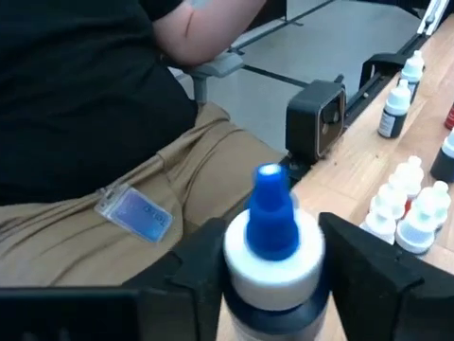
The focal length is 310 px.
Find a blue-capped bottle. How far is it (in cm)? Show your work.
Position in the image: (275, 288)
Endpoints: (224, 253), (324, 251)
Size in pixels = sqrt((324 - 224)**2 + (253 - 251)**2) = 100 px
Actual size ~ 2.8 cm
Distance = focal length * actual size / size in pixels = 310 * 2.8 / 100 = 8.7 cm
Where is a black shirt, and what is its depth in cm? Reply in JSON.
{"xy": [65, 103], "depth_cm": 43.6}
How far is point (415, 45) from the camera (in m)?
0.399
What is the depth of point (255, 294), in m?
0.083
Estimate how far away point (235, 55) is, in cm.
72.7
